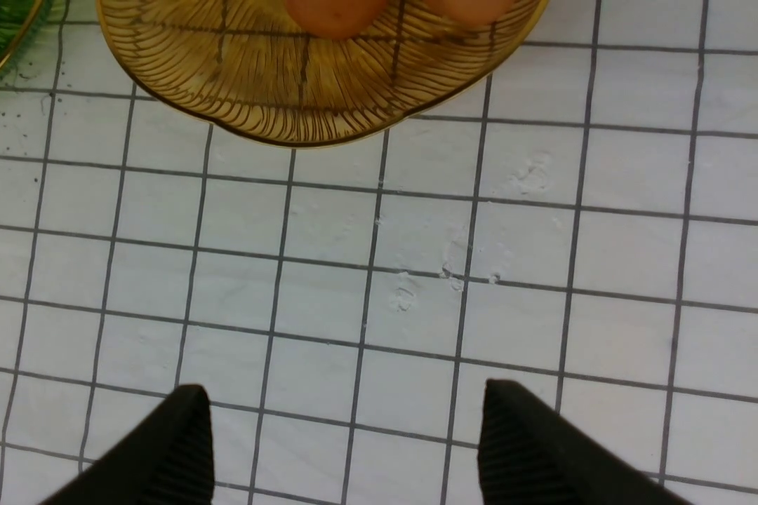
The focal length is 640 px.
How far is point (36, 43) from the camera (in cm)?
37.2
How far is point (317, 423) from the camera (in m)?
0.325
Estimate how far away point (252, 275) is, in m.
0.338
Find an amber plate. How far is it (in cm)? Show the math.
Position in the image: (297, 90)
Edges: (128, 73), (489, 73)
Apparent span = 489 - 128 = 361 px
Actual span ≈ 17.4 cm
Distance from the camera = focal length · actual span / apparent span = 640 · 17.4 / 361 = 30.8 cm
